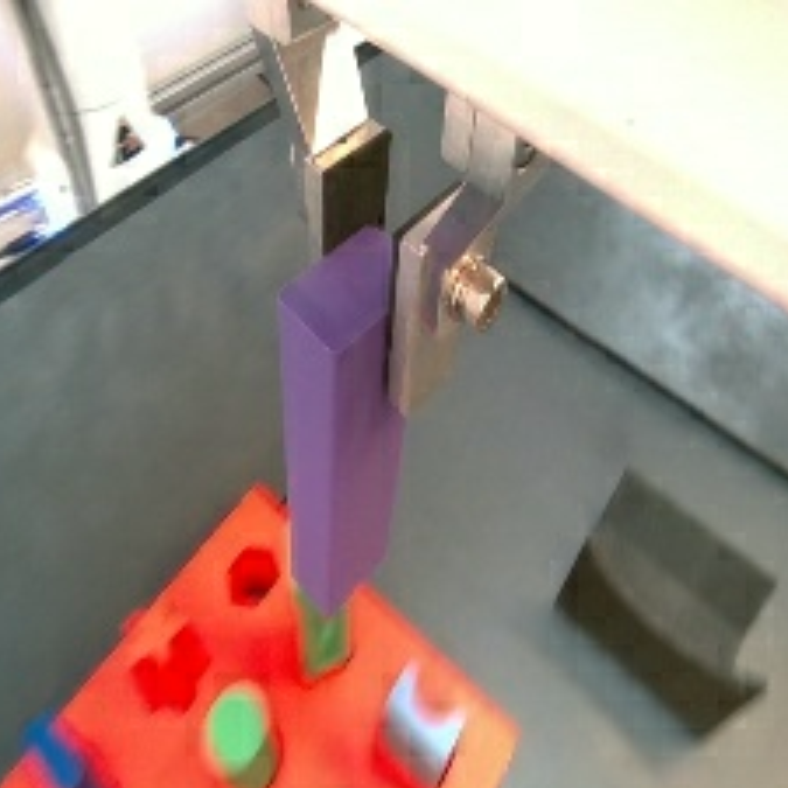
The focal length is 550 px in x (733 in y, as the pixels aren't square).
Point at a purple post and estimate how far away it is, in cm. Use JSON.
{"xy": [341, 432], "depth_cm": 14.5}
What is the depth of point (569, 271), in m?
0.576
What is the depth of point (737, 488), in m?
0.487
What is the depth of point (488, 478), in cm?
49.2
